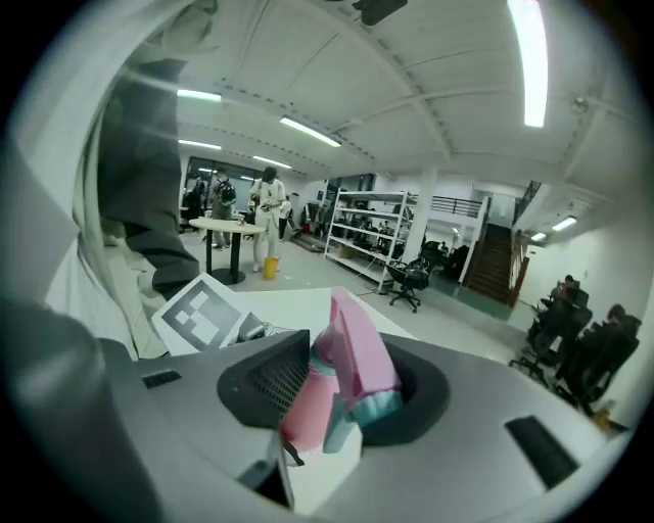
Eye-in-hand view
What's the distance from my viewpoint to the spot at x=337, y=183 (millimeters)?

4924

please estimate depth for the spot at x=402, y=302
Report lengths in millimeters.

2323

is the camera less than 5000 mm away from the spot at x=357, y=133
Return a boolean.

True

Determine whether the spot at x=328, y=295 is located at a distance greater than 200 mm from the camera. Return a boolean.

True

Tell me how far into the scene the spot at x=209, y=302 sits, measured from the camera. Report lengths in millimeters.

103

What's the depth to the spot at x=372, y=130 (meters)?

2.100

